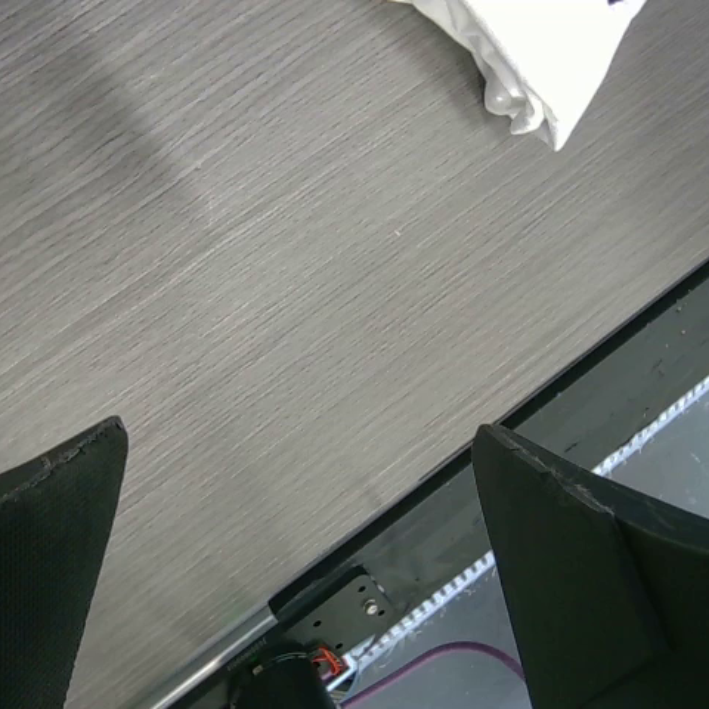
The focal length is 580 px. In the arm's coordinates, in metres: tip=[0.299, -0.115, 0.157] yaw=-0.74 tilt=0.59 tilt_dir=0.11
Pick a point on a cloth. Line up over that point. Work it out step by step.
Cloth: at (544, 52)
Where the gripper would land: (179, 273)
Offset right in the picture: about 0.172 m
Offset up in the picture: about 0.093 m
Picture right, in the arm's axes = (cos(yaw), sin(yaw)) = (cos(-0.74), sin(-0.74)) = (0.738, -0.674)
Picture up, in the arm's axes = (-sin(yaw), cos(yaw)) = (0.674, 0.738)
Move = offset right * picture right + offset up * picture up = 0.172 * (0.738, -0.674) + 0.093 * (0.674, 0.738) = (0.190, -0.047) m
Goal = tip + move = (0.299, -0.115) + (0.190, -0.047) = (0.489, -0.162) m
Distance to move = sqrt(0.190^2 + (-0.047)^2) = 0.196 m
Lined up before moving (within 0.02 m)? 0.196 >= 0.02, so no
